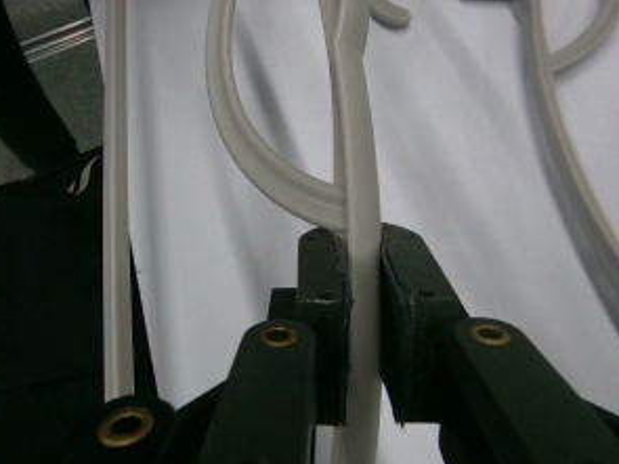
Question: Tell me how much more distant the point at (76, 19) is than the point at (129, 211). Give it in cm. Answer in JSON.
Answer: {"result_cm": 105.3}

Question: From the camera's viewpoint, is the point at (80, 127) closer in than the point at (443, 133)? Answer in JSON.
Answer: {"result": false}

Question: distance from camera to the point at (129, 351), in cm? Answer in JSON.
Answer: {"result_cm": 19.4}

